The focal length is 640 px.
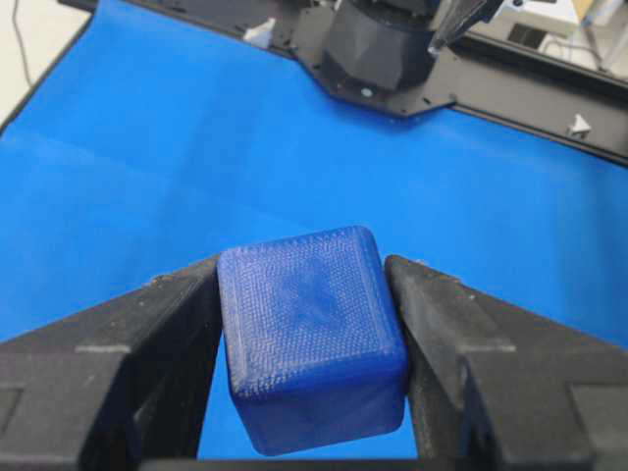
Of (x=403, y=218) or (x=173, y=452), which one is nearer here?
(x=173, y=452)

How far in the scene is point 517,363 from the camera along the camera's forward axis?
0.085 meters

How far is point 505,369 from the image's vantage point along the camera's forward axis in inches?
3.31

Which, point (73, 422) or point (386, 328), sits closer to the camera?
point (73, 422)

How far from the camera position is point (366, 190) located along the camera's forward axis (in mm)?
635

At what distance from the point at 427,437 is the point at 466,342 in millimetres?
33

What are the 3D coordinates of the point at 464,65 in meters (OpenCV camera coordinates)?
(0.195, -0.228, 0.808)

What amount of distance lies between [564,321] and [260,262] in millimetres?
530

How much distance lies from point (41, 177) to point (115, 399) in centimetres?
50.2

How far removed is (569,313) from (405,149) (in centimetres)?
23.5

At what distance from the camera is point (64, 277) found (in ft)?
1.592

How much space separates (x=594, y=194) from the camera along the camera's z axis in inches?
28.18

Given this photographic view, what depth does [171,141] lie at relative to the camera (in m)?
0.602

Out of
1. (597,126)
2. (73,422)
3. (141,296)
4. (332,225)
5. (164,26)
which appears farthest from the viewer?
(597,126)

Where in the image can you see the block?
[309, 333]

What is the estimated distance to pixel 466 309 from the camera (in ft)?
0.353

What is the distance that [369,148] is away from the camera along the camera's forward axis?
0.674m

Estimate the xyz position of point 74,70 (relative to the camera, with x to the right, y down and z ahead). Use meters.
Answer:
(-0.231, -0.171, 0.624)
